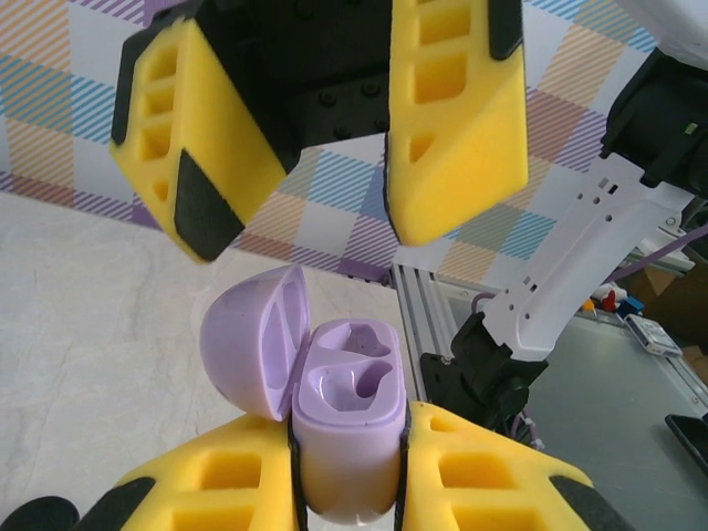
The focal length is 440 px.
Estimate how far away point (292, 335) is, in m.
0.08
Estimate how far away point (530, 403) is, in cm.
59.3
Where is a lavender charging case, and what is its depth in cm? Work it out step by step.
Location: (337, 376)
Opposite edges: (245, 281), (397, 478)
Span in the image = √((397 − 245)² + (478 − 281)²) = 249 px
True span ≈ 4.4 cm
Depth = focal length × true span / span in the image = 440 × 4.4 / 249 = 7.8 cm
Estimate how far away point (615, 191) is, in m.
0.33
